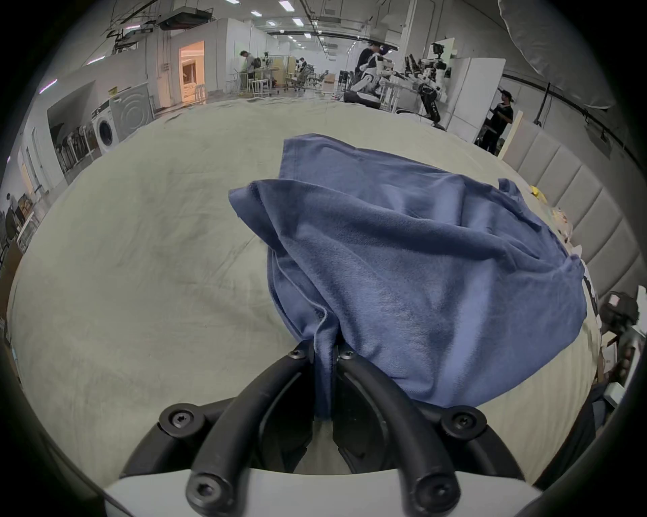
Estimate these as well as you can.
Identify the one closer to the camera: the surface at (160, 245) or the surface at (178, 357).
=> Should be the surface at (178, 357).
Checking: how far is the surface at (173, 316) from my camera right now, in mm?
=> Roughly 87 mm from the viewpoint.
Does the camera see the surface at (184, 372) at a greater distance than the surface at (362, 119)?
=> No.
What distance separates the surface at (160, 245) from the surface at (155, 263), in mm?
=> Straight line: 18 mm.
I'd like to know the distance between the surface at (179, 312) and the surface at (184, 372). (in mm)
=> It's about 36 mm.
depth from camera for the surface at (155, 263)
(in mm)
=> Around 105 mm.
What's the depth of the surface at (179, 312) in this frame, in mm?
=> 89 mm.
